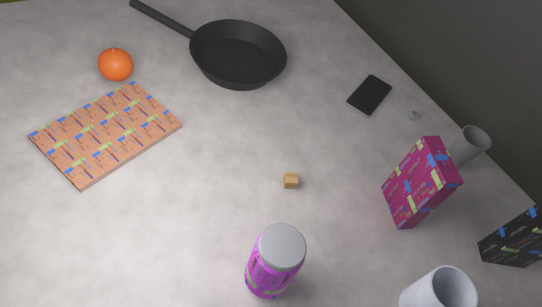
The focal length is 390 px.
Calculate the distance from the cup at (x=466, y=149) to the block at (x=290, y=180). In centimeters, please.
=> 39.9 cm.
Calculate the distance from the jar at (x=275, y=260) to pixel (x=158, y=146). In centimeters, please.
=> 37.3 cm.
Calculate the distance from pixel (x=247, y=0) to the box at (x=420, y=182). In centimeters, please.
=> 76.1 cm.
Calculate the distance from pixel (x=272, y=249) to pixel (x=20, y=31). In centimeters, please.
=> 80.0 cm.
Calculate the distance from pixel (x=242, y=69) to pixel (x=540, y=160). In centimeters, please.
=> 83.6 cm.
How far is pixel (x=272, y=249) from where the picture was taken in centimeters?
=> 55.0 cm.
